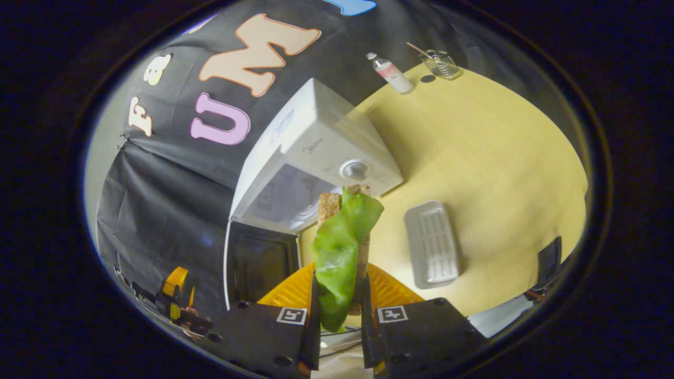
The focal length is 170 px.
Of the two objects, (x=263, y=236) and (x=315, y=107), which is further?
(x=263, y=236)

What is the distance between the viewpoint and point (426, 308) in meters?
0.057

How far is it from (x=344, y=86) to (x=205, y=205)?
3.152 ft

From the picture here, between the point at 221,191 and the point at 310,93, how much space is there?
865 millimetres

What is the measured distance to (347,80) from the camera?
463mm

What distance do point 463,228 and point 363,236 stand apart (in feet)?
0.749

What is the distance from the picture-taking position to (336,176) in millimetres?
288

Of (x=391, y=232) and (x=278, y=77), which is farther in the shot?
(x=278, y=77)

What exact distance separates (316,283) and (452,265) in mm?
239

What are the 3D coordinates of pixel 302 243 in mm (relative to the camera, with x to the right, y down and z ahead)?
(-118, 187, 536)

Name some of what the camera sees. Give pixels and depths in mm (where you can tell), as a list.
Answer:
- microwave (320,142): 218 mm
- glass container (441,63)
- empty white tray (432,245): 249 mm
- bottle (389,73): 334 mm

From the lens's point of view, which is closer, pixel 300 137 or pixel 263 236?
pixel 300 137

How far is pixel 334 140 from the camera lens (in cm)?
21.8

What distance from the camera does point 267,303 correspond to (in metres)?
0.071

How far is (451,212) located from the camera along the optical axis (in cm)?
25.4

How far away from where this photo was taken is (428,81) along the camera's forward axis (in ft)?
1.138

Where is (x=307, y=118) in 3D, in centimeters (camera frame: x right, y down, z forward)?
(-4.0, -11.3, 20.0)

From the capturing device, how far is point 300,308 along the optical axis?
0.218ft
